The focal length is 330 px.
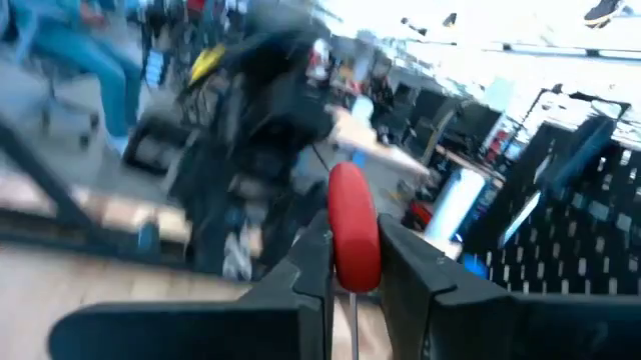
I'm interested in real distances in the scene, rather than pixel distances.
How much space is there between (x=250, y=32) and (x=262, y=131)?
0.085 m

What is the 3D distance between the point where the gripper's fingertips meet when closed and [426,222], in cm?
286.0

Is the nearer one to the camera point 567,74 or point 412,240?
point 412,240

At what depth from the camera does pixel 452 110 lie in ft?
13.542

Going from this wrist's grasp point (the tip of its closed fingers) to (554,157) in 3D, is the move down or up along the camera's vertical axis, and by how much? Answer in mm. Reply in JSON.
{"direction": "up", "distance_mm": 40}

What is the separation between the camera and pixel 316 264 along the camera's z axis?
0.234 feet

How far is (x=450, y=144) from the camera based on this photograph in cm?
398.1

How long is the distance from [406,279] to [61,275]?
52.9cm

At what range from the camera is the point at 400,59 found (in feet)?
17.037

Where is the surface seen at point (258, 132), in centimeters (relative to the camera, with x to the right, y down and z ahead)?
(-4.8, -3.7, 26.2)

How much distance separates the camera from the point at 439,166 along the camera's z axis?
3.832 m

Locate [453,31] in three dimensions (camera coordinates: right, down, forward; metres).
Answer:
(2.028, -2.225, 4.881)

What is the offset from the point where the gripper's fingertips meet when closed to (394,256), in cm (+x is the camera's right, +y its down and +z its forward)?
(0.8, 0.1, -2.8)

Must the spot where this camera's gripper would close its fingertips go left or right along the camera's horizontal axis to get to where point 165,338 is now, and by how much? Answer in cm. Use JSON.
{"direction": "left", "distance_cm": 2.7}

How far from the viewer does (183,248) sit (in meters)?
0.559

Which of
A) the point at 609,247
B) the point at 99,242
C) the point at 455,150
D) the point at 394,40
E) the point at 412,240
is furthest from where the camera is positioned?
the point at 394,40

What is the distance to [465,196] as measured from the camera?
197.0 centimetres

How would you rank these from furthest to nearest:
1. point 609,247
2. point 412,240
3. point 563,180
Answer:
point 563,180 > point 609,247 > point 412,240

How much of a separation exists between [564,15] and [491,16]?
2.971ft

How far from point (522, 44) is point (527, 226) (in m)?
5.076

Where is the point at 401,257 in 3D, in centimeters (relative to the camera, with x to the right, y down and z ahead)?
(1.9, 1.9, 7.6)

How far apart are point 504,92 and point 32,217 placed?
5038 mm

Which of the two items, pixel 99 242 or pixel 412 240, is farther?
pixel 99 242

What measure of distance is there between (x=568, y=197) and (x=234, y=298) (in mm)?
472

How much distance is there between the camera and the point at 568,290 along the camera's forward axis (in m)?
0.295

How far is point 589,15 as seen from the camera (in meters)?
3.685

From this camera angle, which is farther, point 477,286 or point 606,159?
point 606,159
